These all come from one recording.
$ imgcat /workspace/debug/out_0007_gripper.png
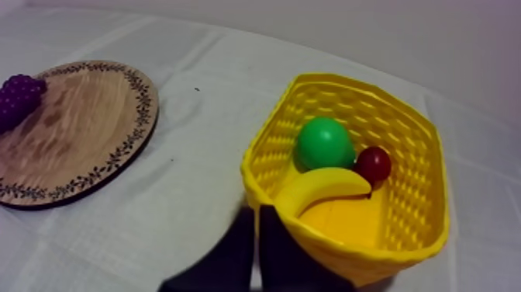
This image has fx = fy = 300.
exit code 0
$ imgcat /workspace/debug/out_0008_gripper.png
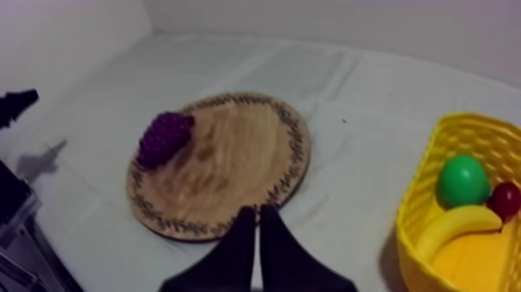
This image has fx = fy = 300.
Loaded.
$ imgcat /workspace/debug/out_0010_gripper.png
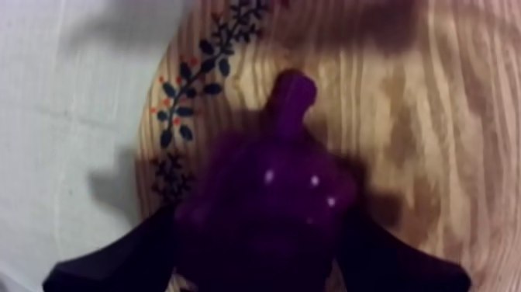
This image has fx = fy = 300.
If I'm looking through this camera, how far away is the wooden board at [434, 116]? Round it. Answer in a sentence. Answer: In this image, the depth of the wooden board at [434, 116] is roughly 13 cm.
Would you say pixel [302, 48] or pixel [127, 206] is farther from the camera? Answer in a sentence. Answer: Between pixel [302, 48] and pixel [127, 206], the one lying at greater depth is pixel [127, 206].
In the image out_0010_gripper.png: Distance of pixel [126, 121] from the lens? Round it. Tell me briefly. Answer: From the lens, pixel [126, 121] is about 14 cm away.
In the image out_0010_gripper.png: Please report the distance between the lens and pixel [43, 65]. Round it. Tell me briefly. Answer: Looking through the camera, pixel [43, 65] is about 13 cm away.
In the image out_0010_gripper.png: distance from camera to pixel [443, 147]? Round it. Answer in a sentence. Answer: The estimated depth of pixel [443, 147] from the camera is 13 cm.
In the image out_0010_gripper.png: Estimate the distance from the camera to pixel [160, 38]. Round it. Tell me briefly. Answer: The camera's distance to pixel [160, 38] comes out to 13 cm.
